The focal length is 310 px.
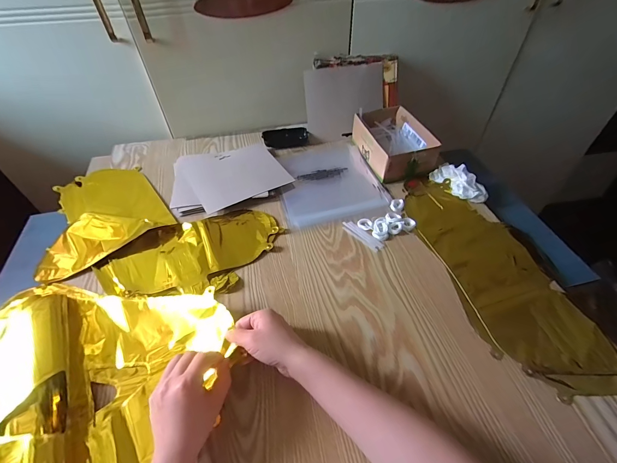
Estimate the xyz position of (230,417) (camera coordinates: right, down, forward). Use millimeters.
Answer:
(-95, 228, 378)

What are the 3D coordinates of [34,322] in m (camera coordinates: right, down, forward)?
(-0.375, 0.125, 0.423)

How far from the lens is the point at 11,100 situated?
29.60 inches

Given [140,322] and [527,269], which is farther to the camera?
[527,269]

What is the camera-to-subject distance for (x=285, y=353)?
14.19 inches

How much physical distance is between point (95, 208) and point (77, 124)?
380 mm

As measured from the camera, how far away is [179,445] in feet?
1.000

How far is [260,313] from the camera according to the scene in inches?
15.79

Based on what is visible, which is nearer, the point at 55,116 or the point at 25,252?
the point at 25,252

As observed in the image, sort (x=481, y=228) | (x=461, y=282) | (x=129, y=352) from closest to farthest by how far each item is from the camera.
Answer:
(x=129, y=352)
(x=461, y=282)
(x=481, y=228)

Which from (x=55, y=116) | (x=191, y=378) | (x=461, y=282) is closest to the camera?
(x=191, y=378)

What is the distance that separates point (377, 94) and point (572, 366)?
2.165 ft

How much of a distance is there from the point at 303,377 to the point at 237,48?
2.652 feet

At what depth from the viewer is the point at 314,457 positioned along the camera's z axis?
1.148 ft

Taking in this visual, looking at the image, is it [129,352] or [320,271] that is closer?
[129,352]

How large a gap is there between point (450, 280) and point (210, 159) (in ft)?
1.837

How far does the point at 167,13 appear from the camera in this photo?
0.628 meters

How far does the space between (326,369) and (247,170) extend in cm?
47.3

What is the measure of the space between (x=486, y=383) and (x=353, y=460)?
19.7 centimetres

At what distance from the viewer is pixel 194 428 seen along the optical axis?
317 mm

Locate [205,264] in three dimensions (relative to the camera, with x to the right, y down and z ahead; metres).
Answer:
(-0.174, 0.056, 0.520)

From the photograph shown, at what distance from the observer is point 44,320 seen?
43.0 cm

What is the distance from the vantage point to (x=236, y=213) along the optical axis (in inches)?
24.11
